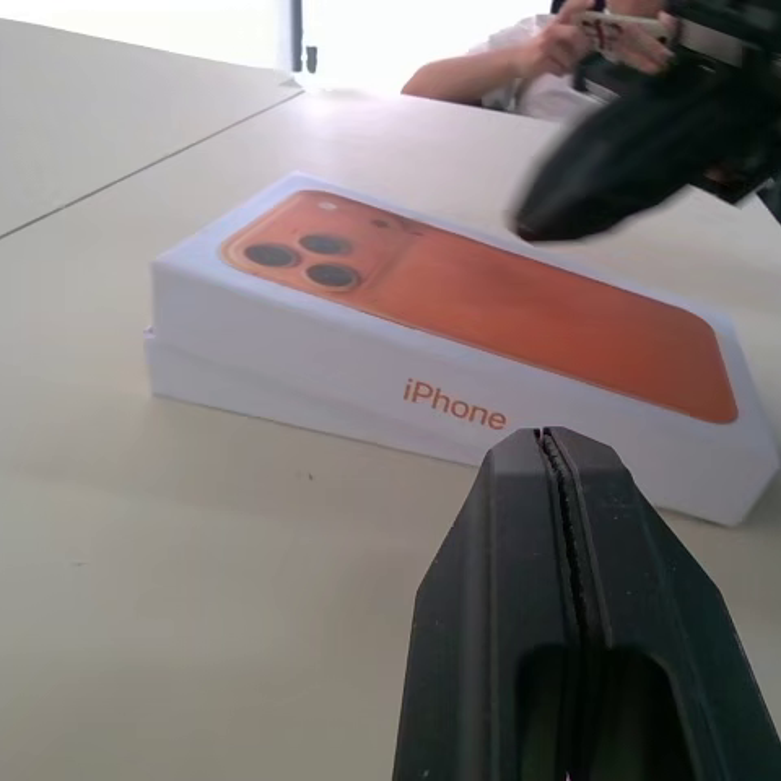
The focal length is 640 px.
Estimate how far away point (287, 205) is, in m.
0.226
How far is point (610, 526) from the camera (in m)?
0.068
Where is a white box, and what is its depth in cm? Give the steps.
Position in the image: (254, 376)
Edges: (154, 267), (761, 407)
Size in the image = sqrt((761 - 154)^2 + (407 - 267)^2) = 623 px
Real size: about 18.1 cm
Depth = focal length * real size / size in the image = 640 * 18.1 / 623 = 18.6 cm
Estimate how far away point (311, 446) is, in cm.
19.8
